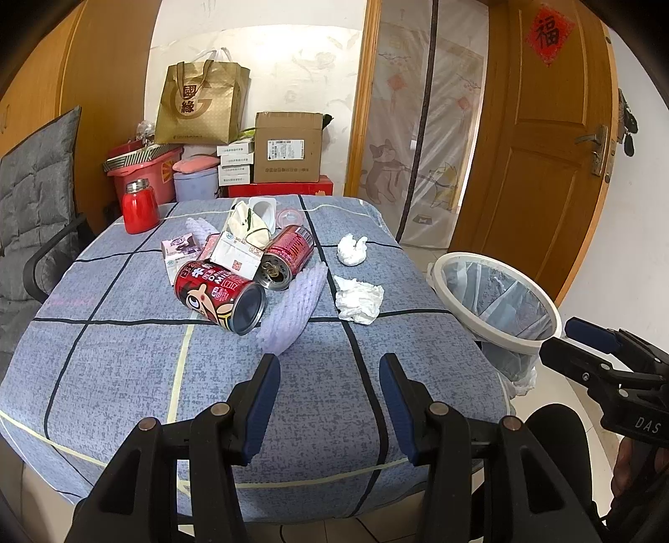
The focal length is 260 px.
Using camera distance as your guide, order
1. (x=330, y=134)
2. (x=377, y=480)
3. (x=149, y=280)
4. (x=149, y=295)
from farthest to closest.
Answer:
1. (x=330, y=134)
2. (x=149, y=280)
3. (x=149, y=295)
4. (x=377, y=480)

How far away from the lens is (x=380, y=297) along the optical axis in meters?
0.253

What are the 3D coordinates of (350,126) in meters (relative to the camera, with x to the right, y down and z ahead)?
(0.079, -0.698, 0.919)

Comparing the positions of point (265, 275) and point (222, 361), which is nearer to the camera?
point (222, 361)

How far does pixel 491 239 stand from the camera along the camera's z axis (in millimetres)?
1124

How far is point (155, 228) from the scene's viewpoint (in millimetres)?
419

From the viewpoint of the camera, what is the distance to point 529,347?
0.244 metres

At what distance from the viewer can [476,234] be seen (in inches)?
50.92

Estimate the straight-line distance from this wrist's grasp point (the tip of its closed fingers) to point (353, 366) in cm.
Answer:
9.0

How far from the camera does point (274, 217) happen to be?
0.415 meters

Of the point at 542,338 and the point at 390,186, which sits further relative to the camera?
the point at 390,186

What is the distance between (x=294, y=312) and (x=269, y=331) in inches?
1.20

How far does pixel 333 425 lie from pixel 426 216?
159.0 centimetres

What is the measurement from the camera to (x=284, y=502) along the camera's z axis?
0.495 feet

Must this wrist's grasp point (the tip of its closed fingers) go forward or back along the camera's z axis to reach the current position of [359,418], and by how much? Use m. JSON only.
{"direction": "forward", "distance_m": 0.043}

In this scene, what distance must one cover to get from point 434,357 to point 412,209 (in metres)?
1.444

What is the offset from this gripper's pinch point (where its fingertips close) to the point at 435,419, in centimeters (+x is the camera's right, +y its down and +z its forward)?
(3.3, 0.6, -6.1)

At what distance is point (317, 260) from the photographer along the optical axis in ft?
1.171

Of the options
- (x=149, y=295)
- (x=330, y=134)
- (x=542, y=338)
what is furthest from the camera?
(x=330, y=134)

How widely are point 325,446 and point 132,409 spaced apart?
0.514 ft

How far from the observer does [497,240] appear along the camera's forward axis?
42.05 inches

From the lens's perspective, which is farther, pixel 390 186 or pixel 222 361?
pixel 390 186

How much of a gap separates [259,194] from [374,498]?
0.937 m

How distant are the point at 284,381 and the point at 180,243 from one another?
23.8cm

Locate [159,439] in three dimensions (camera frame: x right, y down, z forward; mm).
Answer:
(-54, 46, 57)

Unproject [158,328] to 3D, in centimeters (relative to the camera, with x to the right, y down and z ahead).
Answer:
(-17.8, 3.8, 21.9)

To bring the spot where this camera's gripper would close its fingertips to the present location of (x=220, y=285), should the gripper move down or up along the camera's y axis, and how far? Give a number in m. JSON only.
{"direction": "up", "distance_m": 0.040}
